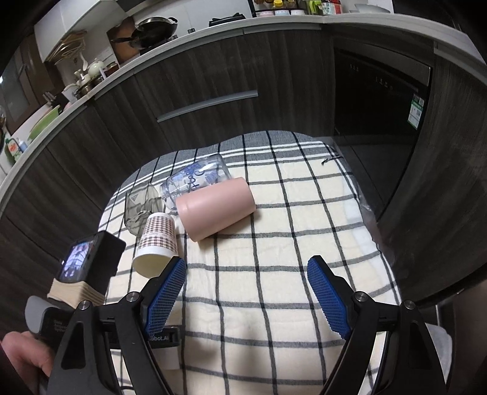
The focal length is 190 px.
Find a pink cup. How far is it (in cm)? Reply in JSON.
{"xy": [210, 209], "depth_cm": 25.1}
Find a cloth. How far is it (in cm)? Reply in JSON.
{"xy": [256, 332], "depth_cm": 19.3}
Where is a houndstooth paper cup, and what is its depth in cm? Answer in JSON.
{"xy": [158, 246], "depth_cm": 22.8}
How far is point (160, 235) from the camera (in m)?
0.246
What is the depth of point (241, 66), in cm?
69.9
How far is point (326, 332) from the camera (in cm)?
17.3
